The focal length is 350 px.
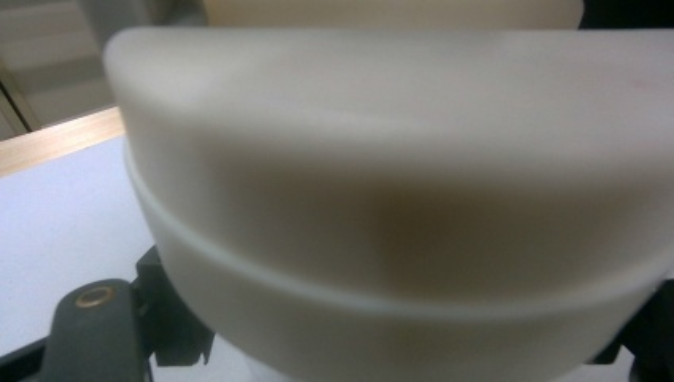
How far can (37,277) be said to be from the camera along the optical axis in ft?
0.487

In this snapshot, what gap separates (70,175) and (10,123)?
121.0 cm

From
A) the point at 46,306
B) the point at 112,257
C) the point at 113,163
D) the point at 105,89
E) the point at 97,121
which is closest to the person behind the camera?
the point at 46,306

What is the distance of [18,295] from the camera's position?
141 mm

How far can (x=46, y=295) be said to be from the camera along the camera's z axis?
0.465ft

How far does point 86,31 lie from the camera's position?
1.081 meters

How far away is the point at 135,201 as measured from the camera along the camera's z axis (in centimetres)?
18.9

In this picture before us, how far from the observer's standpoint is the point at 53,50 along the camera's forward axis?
3.433 ft

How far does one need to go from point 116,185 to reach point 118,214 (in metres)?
0.027

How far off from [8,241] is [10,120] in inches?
48.93

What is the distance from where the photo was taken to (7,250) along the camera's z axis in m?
0.159

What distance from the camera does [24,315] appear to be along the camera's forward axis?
0.441 feet

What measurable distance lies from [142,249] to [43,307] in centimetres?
4.1

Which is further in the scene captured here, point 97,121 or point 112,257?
point 97,121

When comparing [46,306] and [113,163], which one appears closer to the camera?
[46,306]

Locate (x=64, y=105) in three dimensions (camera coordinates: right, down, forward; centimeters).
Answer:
(-90.5, -28.3, 113.4)

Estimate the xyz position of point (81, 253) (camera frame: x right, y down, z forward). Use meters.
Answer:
(-0.119, 0.029, 0.159)

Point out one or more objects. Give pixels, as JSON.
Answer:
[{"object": "cream plastic container", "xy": [398, 207]}]
